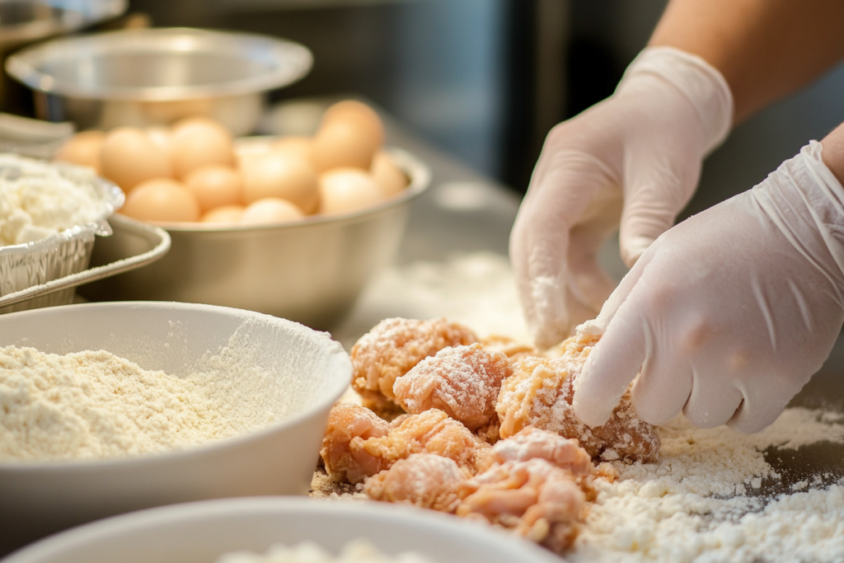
the latex glove located at x=613, y=184 depth (from camera) - 75.3cm.
Distance (the pile of chicken located at x=478, y=429, the floured chicken piece located at x=556, y=411) - 4.8cm.
nearer item, the metal bowl of eggs located at x=256, y=212 vs the pile of chicken - The pile of chicken.
the spot at x=255, y=374/the spot at x=706, y=102 farther from lens - The spot at x=706, y=102.
